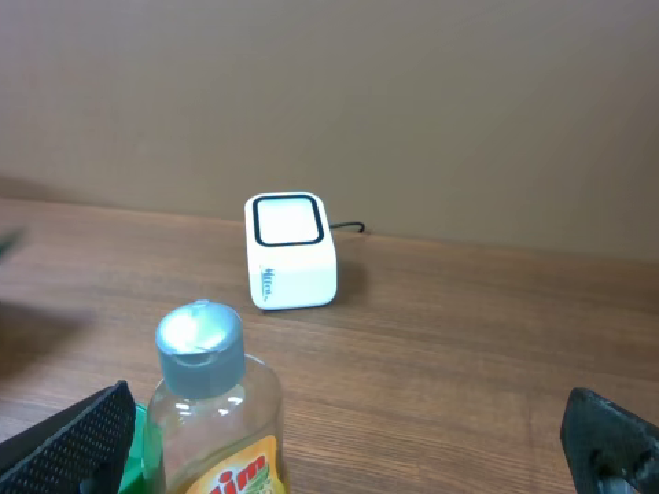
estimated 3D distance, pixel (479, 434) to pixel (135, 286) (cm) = 39.7
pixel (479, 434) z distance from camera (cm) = 32.3
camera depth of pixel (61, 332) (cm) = 43.7
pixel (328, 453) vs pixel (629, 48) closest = pixel (328, 453)
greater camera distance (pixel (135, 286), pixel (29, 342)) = pixel (135, 286)
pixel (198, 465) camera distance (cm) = 17.4
